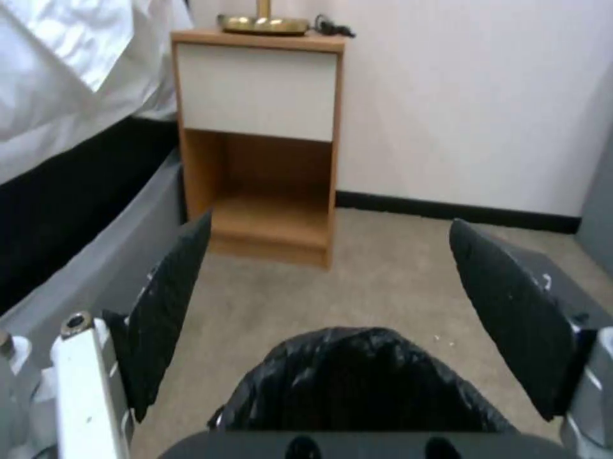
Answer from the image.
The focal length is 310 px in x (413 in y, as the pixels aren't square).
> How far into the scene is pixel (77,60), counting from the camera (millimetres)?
~430 mm.
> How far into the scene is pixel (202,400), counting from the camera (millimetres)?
~554 mm.
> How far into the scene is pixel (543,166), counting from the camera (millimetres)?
~1001 mm.
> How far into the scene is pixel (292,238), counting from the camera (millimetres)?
~846 mm.
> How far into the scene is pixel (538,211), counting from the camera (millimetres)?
~1051 mm.
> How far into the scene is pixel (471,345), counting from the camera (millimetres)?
~685 mm.
